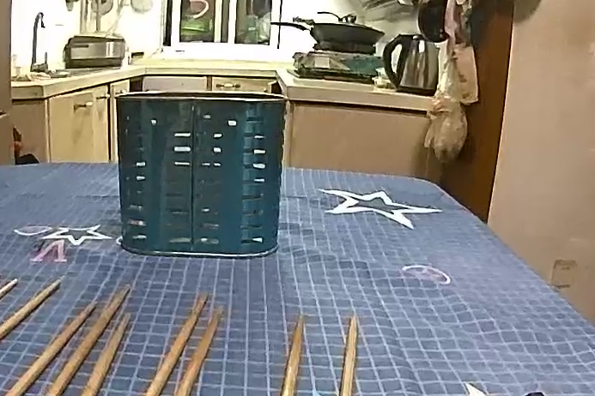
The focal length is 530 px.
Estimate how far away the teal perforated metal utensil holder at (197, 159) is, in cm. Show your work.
Physical span ≈ 14.2 cm
Edge pixels: (118, 173), (280, 175)
Span in the image = √((280 - 118)² + (175 - 173)²) = 162 px
Distance = focal length · physical span / span in the image = 530 · 14.2 / 162 = 46.5 cm
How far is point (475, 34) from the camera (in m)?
1.37
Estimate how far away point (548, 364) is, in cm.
31.7
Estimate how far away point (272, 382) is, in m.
0.29
